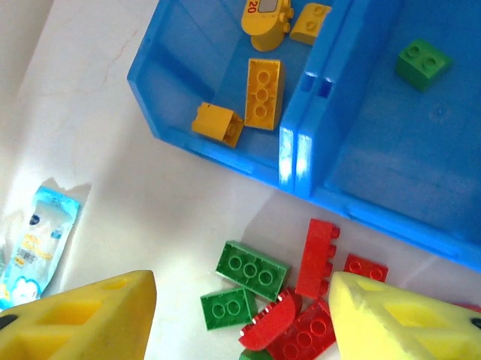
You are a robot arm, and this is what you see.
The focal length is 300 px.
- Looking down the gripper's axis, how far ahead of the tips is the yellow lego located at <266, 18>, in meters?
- 0.258 m
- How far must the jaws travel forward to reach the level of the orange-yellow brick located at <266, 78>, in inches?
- 9.2 in
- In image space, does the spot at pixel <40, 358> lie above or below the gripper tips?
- below
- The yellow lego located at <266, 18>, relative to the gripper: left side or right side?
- right
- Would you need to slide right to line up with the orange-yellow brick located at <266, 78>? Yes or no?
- yes
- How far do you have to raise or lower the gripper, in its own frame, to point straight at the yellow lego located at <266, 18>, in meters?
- 0.085 m up
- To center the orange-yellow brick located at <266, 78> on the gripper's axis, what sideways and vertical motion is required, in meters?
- 0.023 m right and 0.032 m up
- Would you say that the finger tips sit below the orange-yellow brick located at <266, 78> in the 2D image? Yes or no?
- yes
